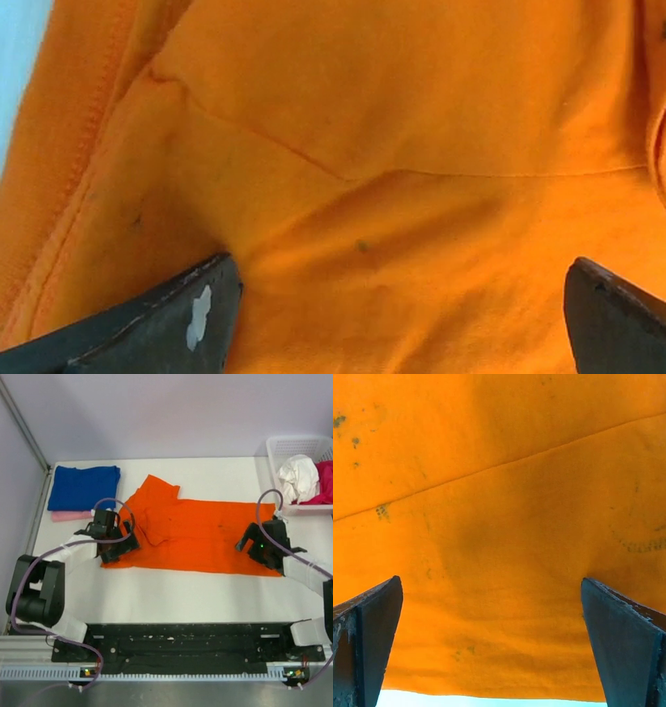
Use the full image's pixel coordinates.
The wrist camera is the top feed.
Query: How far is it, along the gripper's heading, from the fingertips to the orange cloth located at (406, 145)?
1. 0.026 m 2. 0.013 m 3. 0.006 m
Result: 1
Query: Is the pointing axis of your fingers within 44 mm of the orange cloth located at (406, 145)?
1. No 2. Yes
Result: 2
